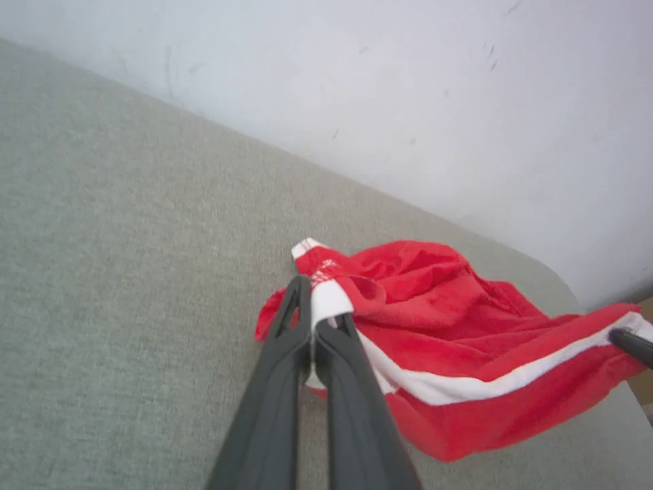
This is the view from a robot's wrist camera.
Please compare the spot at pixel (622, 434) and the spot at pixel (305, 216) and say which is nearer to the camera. the spot at pixel (305, 216)
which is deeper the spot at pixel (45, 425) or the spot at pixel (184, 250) the spot at pixel (184, 250)
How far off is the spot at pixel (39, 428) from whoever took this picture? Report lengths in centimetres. 15.7 cm
